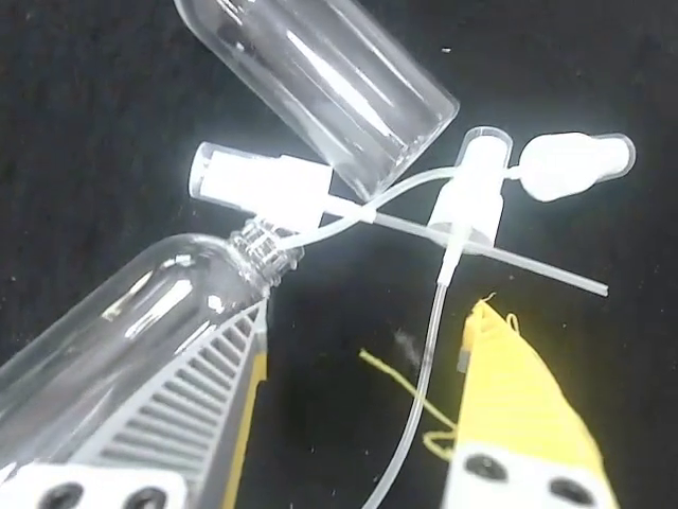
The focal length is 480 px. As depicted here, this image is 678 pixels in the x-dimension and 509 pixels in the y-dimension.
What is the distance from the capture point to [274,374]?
0.524 ft

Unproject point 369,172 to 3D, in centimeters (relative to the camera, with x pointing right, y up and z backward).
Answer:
(1.4, 2.5, -15.7)

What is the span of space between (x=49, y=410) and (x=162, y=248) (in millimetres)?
55

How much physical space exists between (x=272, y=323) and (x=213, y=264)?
0.03 m

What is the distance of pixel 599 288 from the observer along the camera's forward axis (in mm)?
189

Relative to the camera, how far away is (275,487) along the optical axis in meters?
0.15

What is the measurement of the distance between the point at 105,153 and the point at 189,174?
2.8cm

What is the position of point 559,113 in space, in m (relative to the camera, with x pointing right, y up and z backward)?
(0.098, 0.057, -0.203)

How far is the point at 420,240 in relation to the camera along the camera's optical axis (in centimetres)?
17.9

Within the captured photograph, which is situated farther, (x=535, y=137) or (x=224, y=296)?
(x=535, y=137)

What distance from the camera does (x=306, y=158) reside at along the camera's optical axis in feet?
0.57

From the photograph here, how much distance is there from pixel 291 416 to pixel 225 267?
5.5cm

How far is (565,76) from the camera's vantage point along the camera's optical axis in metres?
0.21

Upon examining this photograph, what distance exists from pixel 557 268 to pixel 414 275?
0.06 m

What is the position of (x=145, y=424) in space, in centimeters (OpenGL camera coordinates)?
(-3.1, -3.0, -8.4)

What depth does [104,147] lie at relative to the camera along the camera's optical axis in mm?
163

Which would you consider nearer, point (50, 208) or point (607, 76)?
point (50, 208)

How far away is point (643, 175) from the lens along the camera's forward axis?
205 millimetres

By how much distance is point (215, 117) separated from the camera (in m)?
0.17
